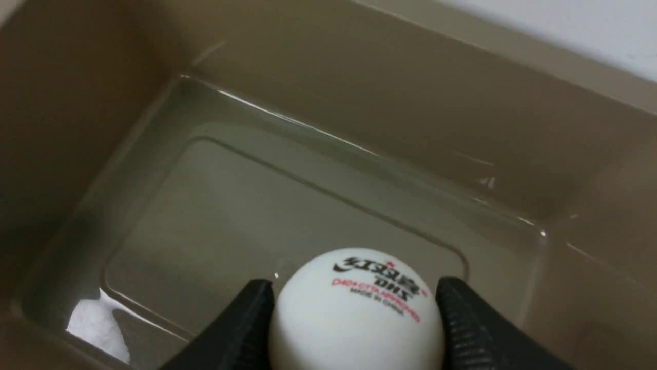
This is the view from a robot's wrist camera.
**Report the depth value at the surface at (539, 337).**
23.6 centimetres.

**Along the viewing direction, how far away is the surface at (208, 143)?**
28.1 centimetres.

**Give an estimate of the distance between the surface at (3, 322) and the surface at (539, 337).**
26.9 centimetres.

